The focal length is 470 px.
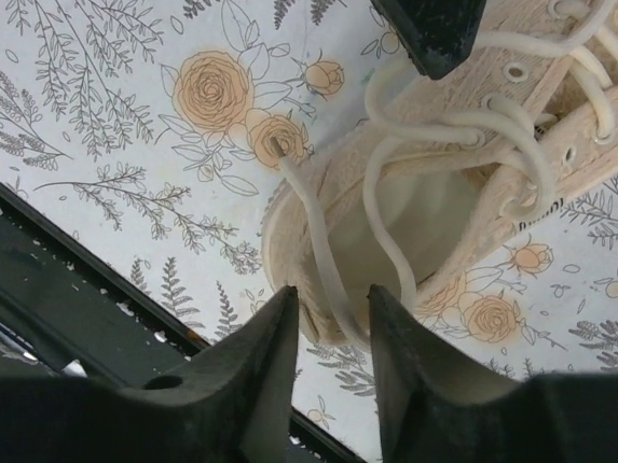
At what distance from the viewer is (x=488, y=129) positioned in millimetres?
152

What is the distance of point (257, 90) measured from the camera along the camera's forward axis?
0.236 metres

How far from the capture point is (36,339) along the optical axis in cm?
28.4

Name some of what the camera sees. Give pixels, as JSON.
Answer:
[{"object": "loose lace", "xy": [321, 258]}]

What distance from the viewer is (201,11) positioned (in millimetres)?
231

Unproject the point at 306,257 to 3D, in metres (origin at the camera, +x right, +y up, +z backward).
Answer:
(-0.001, -0.009, -0.164)

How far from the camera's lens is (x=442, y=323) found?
0.250m

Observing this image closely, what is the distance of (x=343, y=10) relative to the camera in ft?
0.730

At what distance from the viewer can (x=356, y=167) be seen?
0.170m

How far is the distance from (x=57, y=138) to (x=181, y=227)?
0.081m

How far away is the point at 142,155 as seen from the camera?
9.90 inches

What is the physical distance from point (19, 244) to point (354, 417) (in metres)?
0.215

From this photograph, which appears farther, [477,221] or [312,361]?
[312,361]

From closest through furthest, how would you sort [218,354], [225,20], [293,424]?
[218,354] → [225,20] → [293,424]

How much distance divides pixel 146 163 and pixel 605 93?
0.214 m

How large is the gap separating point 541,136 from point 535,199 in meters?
0.024

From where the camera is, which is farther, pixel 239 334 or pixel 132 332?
pixel 132 332

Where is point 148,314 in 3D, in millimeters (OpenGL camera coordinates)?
(-92, -48, -273)
